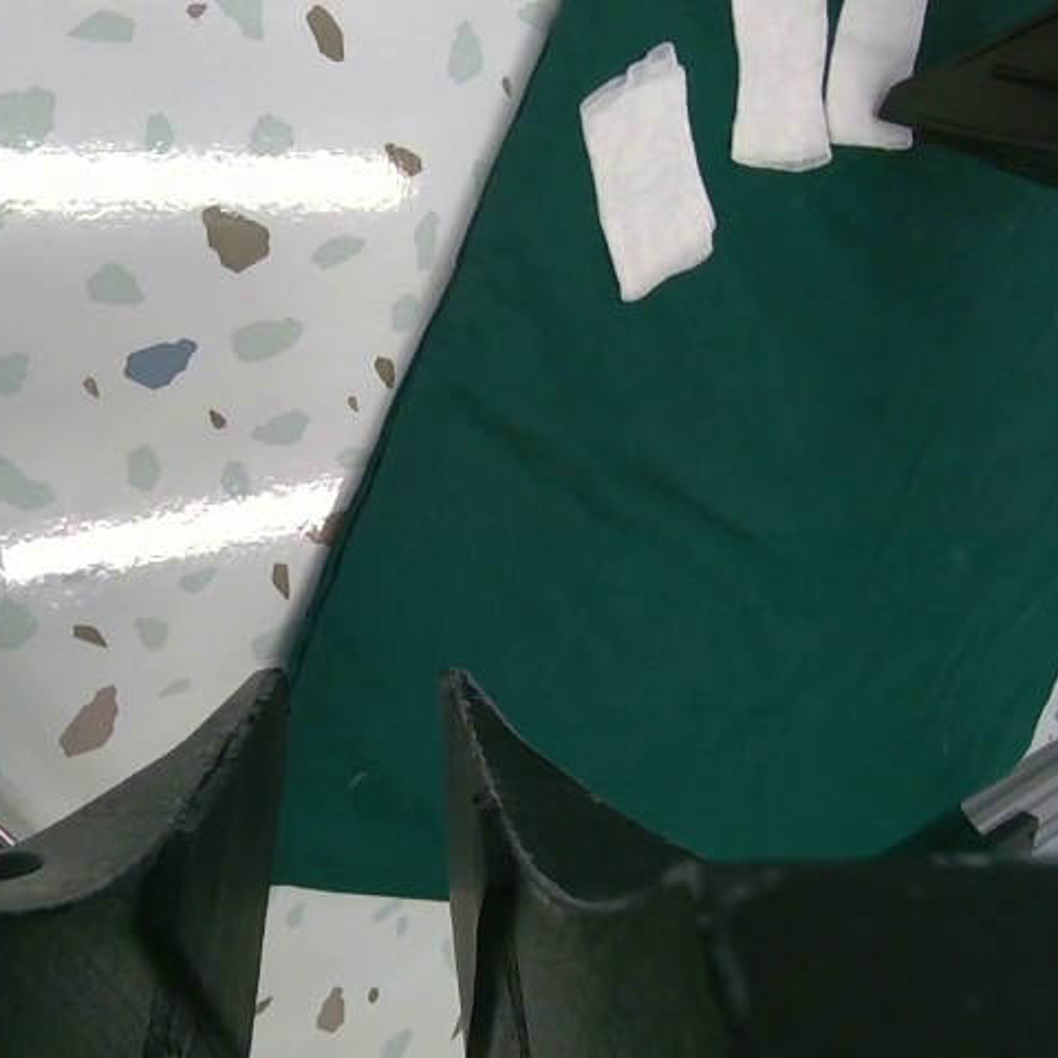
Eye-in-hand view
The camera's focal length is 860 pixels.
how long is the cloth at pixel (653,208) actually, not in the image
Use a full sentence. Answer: From one end to the other, the cloth at pixel (653,208) is roughly 7 cm.
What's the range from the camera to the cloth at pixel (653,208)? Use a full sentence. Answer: The camera is separated from the cloth at pixel (653,208) by 29 cm.
